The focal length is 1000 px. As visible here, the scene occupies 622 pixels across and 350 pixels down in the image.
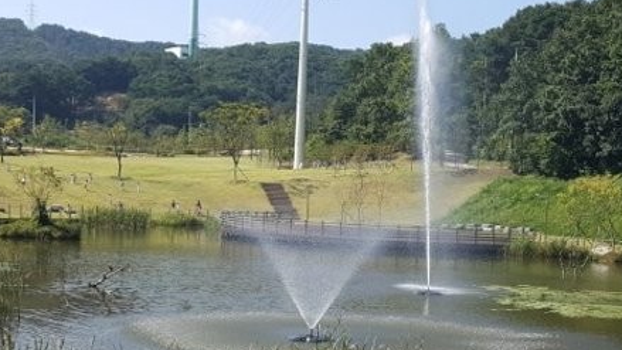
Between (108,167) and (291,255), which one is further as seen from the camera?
(108,167)

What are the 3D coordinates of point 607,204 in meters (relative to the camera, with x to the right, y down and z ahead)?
(16.09, 1.61, 53.08)

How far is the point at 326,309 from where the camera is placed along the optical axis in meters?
23.8

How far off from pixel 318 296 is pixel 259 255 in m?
12.5

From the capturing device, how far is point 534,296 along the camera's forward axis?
2871 cm

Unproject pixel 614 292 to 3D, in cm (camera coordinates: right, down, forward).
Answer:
(960, 372, 3082)

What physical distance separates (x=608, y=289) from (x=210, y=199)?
118 ft

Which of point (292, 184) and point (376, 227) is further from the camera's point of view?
point (292, 184)

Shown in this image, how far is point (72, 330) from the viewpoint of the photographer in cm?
1985

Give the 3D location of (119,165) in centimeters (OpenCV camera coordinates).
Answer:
(-1312, -63, 7010)

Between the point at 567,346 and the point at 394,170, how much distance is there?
52.7 metres

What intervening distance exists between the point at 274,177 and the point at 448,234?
1039 inches

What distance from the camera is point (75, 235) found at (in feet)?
140

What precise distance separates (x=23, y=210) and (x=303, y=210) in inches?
723

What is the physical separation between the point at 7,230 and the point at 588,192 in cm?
2961

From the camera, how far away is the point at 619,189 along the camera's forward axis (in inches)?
2168

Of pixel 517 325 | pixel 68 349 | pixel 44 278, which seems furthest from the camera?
pixel 44 278

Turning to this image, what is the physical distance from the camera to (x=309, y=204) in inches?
2571

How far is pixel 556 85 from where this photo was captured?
2658 inches

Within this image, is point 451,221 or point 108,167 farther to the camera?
point 108,167

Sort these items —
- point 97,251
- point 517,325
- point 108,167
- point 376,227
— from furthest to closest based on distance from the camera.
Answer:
1. point 108,167
2. point 376,227
3. point 97,251
4. point 517,325

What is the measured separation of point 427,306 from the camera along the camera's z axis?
25.9 m

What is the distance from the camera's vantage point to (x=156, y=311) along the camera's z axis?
76.0 feet
